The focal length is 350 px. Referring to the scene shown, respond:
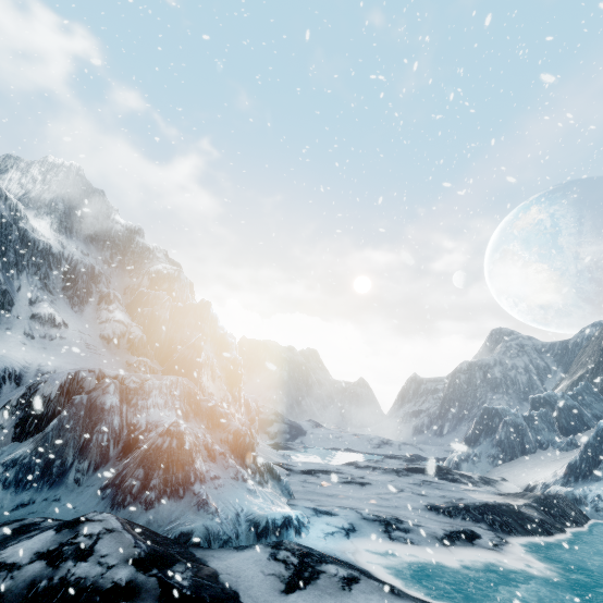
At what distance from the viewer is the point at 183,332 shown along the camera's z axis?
3247 centimetres

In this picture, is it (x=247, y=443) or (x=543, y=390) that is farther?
(x=543, y=390)

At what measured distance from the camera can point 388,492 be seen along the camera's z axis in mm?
20760

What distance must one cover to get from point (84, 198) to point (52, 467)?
35.4 m

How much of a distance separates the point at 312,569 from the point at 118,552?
4357mm

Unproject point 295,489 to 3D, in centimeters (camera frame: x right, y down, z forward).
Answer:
(-36, 1048, 1879)

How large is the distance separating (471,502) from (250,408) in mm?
22783

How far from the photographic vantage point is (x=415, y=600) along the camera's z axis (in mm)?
7725

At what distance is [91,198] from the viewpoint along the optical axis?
39.8 metres

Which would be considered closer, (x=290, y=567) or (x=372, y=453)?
(x=290, y=567)

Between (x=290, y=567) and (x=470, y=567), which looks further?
(x=470, y=567)

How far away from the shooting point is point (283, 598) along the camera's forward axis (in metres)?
6.85

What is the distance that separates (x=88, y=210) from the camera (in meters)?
38.8

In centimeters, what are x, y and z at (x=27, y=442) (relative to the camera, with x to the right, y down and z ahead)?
(-999, 517, 1222)

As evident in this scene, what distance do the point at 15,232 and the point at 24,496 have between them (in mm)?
21680

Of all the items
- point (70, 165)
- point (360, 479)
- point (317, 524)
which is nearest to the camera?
point (317, 524)

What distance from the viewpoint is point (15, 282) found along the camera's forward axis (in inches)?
929

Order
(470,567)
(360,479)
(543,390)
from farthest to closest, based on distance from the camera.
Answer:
(543,390) → (360,479) → (470,567)

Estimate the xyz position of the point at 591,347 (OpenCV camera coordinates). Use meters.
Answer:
(41.62, 6.87, 50.66)

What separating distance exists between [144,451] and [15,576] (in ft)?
18.7

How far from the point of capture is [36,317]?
2246 centimetres

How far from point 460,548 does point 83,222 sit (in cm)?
4219

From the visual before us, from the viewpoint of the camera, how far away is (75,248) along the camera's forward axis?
33718mm
